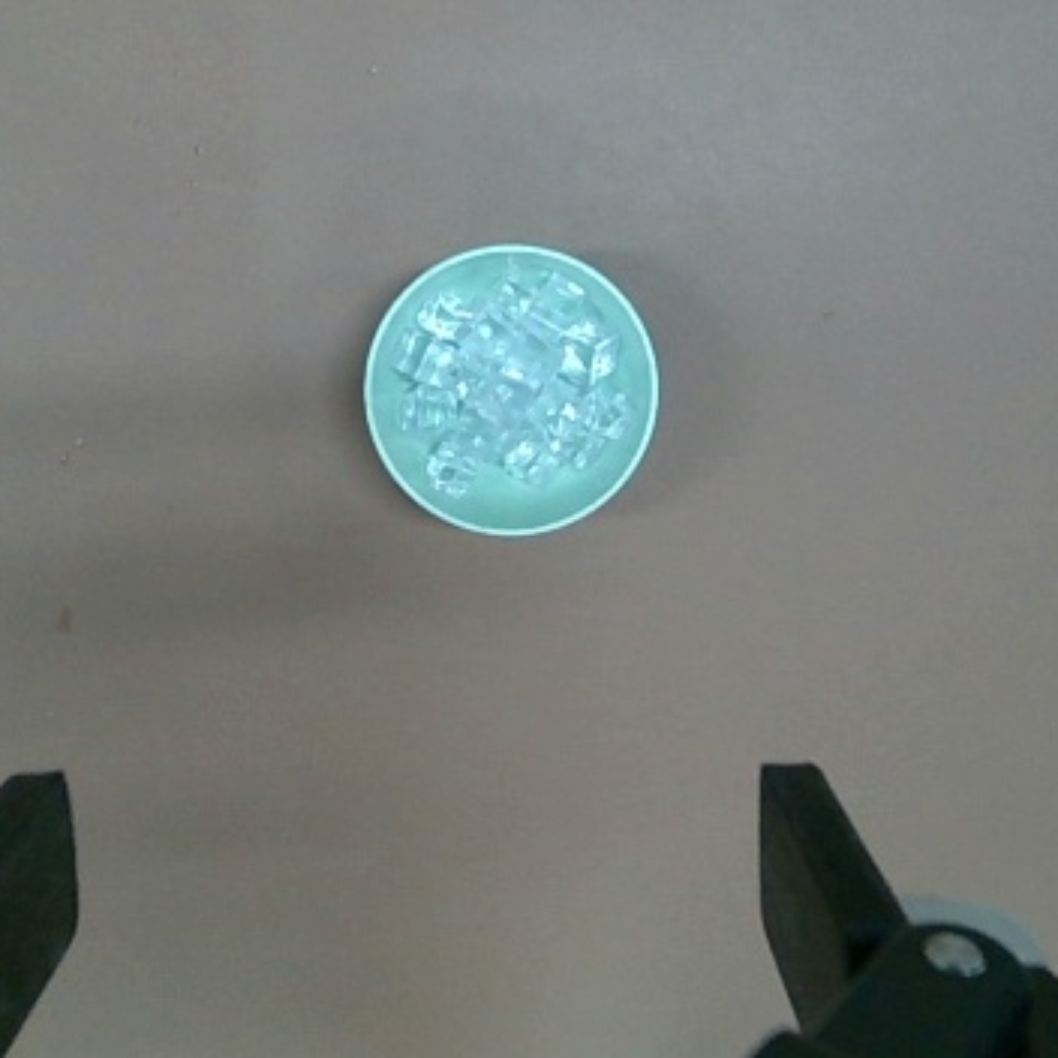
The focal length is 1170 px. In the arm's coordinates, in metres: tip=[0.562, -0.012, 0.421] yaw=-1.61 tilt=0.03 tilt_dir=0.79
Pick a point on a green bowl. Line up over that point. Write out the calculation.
Green bowl: pixel (515, 389)
Where the gripper would land: (481, 410)
Offset right in the picture ≈ 0.017 m
Offset up in the picture ≈ 0.010 m
Picture right, in the arm's axes = (cos(yaw), sin(yaw)) = (cos(-1.61), sin(-1.61)) = (-0.039, -0.999)
Picture up, in the arm's axes = (-sin(yaw), cos(yaw)) = (0.999, -0.039)
Move = offset right × picture right + offset up × picture up = 0.017 × (-0.039, -0.999) + 0.010 × (0.999, -0.039) = (0.009, -0.017) m
Target = tip + move = (0.562, -0.012) + (0.009, -0.017) = (0.571, -0.029) m
Length of the move = √(0.009² + (-0.017)²) = 0.019 m
Lined up before moving (within 0.02 m)? 0.019 < 0.02, so yes
